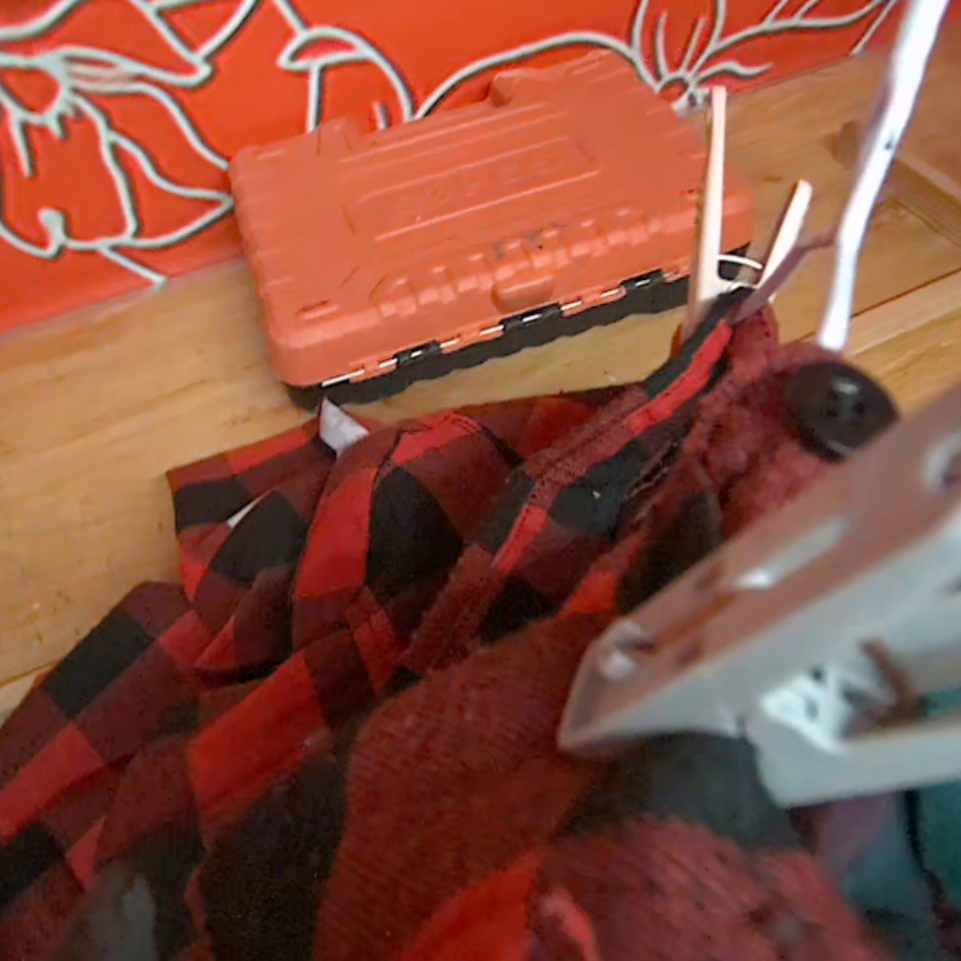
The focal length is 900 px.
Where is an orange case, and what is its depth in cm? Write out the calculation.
Pixel: (465, 233)
Opposite edges: (257, 285), (704, 152)
Apparent size = √((704 − 257)² + (285 − 152)²) = 466 px
Actual size ≈ 25.8 cm
Depth = focal length × actual size / apparent size = 900 × 25.8 / 466 = 49.8 cm
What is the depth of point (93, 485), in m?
0.482
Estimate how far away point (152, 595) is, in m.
0.363
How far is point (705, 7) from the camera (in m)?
0.631
